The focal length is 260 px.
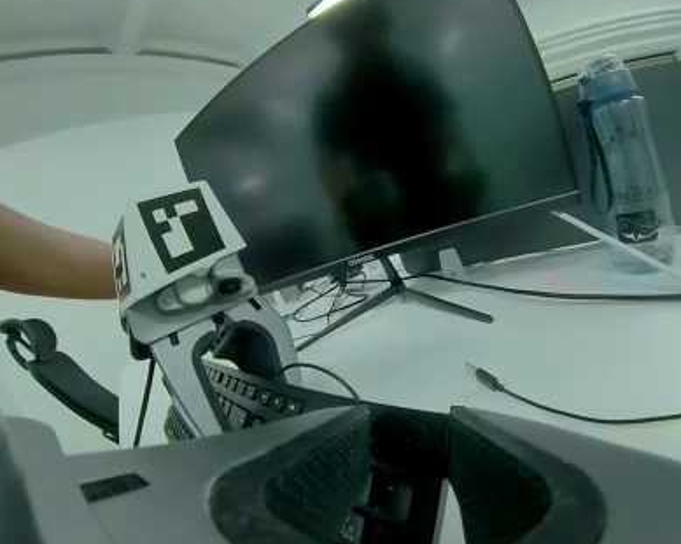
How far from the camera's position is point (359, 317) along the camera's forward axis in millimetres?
476

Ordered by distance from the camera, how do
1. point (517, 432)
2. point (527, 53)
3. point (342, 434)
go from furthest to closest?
point (527, 53), point (342, 434), point (517, 432)

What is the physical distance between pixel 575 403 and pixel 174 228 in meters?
0.299

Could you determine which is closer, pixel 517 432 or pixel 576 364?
pixel 517 432

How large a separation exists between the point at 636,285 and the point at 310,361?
442 millimetres

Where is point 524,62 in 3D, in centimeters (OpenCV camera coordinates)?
(19.3, -24.9, 20.7)

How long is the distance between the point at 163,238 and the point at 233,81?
372 mm

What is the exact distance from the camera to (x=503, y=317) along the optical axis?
0.860ft

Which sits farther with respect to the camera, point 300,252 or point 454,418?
point 300,252

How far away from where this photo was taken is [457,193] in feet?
0.990

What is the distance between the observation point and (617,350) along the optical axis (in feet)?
0.424

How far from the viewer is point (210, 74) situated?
2619mm

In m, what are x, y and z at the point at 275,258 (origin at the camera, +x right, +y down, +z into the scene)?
(-0.116, -0.025, 0.480)

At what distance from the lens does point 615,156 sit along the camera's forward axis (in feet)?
0.559

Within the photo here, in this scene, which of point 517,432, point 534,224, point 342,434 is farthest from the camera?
point 534,224

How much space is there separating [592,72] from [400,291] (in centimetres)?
42.4

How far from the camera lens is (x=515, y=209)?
0.893 feet

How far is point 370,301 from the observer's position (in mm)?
472

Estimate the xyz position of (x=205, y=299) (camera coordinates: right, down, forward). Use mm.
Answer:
(-102, 20, 197)

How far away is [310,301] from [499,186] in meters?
0.604

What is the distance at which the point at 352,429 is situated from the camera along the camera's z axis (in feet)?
0.308

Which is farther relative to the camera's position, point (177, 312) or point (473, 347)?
point (473, 347)

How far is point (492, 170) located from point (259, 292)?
45.7 cm
